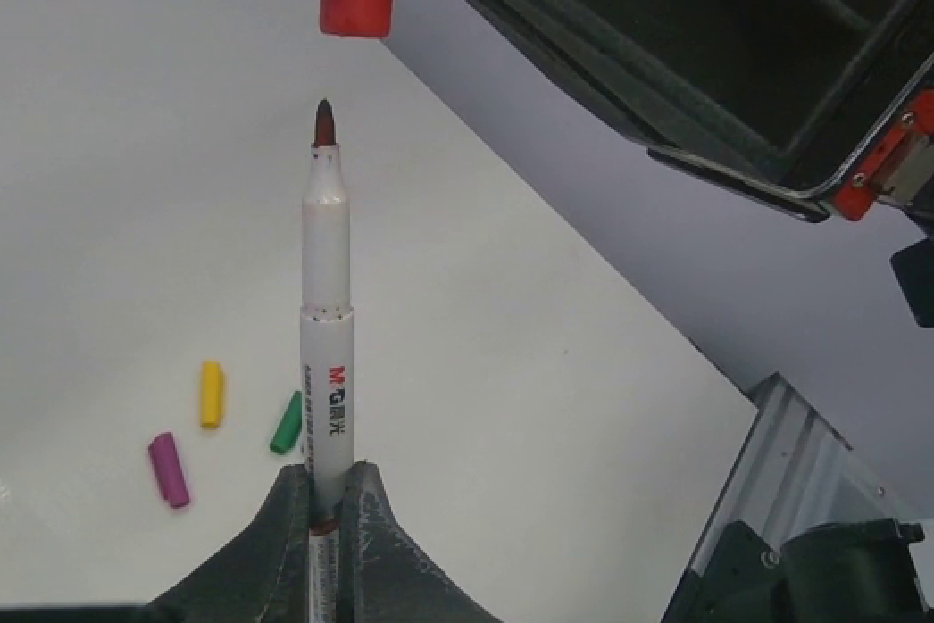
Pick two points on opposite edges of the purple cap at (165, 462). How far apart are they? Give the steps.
True size: about 4.2 cm
Edge pixels: (158, 436), (179, 508)
Apparent size = sqrt((179 - 158)^2 + (508 - 436)^2) = 75 px
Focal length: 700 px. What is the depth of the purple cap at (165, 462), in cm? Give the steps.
Distance from the camera = focal length * true size / apparent size = 700 * 4.2 / 75 = 39.2 cm
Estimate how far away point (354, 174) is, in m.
0.58
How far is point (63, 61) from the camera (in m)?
0.51
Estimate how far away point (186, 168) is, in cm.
50.4
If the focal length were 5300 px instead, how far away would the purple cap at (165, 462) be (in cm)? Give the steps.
Distance from the camera = focal length * true size / apparent size = 5300 * 4.2 / 75 = 296.8 cm
